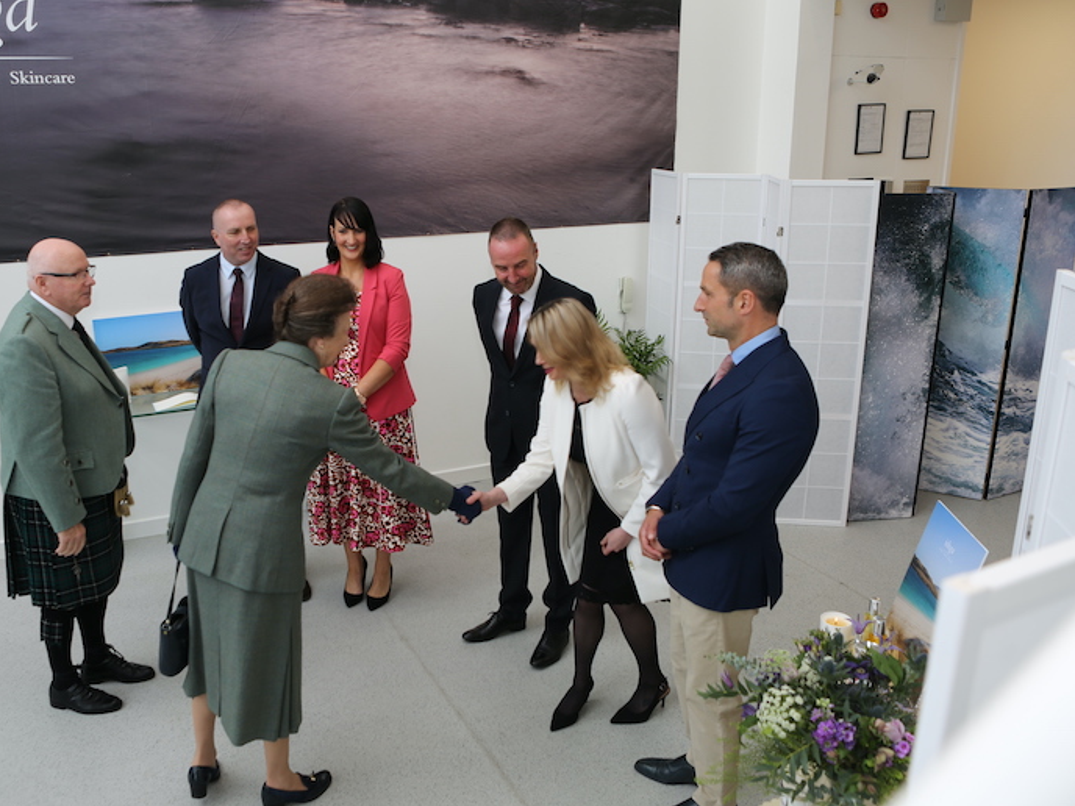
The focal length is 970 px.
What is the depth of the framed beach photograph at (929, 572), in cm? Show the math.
Endpoints: (959, 519), (900, 647)
Physical size ≈ 33.9 cm
Size in the image = √((959 − 900)² + (647 − 519)²) = 141 px
Distance = focal length × physical size ÷ size in the image = 970 × 33.9 ÷ 141 = 233.2 cm
